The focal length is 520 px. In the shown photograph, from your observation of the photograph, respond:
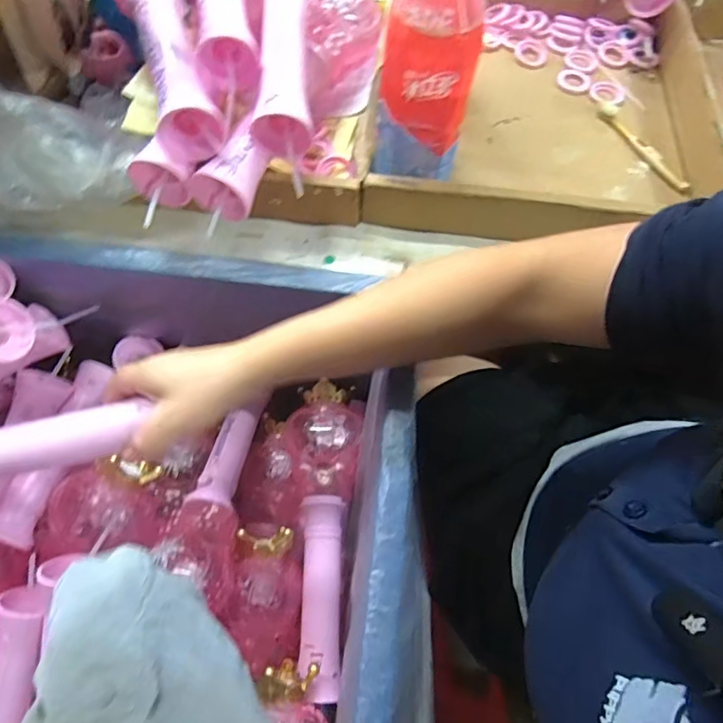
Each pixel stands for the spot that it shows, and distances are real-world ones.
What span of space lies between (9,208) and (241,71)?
0.223 m

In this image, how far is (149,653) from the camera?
0.975 ft

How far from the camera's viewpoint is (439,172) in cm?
46.9

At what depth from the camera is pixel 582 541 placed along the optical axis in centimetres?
30.2

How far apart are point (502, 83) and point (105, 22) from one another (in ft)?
1.428

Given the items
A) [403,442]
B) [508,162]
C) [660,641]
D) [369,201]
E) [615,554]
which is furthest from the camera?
[508,162]

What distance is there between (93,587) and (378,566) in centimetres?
18.3

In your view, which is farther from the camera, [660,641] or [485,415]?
[485,415]

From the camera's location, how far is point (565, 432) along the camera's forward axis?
1.704ft

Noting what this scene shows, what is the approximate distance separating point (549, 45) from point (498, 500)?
21.41 inches

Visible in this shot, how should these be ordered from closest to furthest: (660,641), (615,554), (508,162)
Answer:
(660,641)
(615,554)
(508,162)

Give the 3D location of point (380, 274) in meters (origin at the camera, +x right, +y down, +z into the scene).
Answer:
(0.017, -0.081, 0.481)

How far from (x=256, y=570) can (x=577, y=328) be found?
1.186ft

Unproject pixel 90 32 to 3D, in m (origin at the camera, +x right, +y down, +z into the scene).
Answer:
(-0.288, -0.350, 0.551)

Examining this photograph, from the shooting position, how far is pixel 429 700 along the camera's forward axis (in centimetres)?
52.5

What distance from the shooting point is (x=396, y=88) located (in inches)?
16.07

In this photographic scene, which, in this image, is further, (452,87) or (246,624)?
(246,624)

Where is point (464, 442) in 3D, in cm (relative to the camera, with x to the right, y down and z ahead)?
(10.9, 8.6, 54.9)

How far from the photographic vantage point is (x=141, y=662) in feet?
0.953

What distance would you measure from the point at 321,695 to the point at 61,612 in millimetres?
253

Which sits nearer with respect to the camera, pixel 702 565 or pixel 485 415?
pixel 702 565

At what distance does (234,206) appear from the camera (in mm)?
422

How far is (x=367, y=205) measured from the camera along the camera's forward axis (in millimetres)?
476
